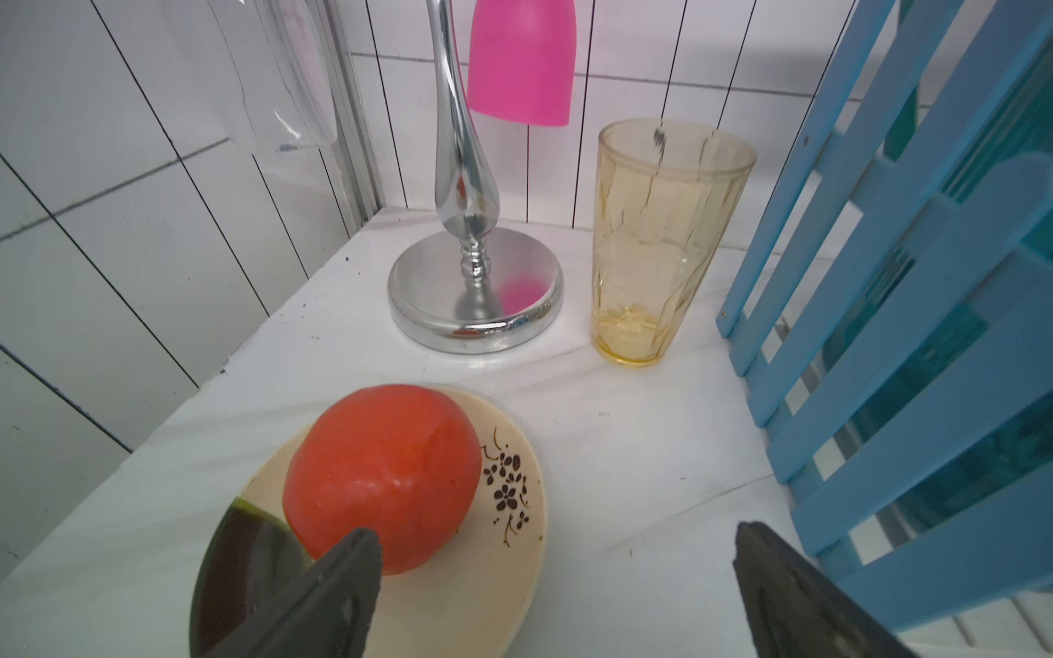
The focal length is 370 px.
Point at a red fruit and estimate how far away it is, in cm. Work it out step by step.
Position in the image: (385, 464)
Opposite edges: (293, 456), (473, 496)
Apparent size = sqrt((473 - 293)^2 + (496 - 456)^2) = 184 px
True size ≈ 7.4 cm
Distance = focal length * true size / apparent size = 370 * 7.4 / 184 = 14.9 cm
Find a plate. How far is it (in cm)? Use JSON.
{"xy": [451, 608], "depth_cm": 16.0}
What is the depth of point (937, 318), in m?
0.14
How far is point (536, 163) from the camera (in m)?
0.40
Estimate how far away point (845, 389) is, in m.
0.18
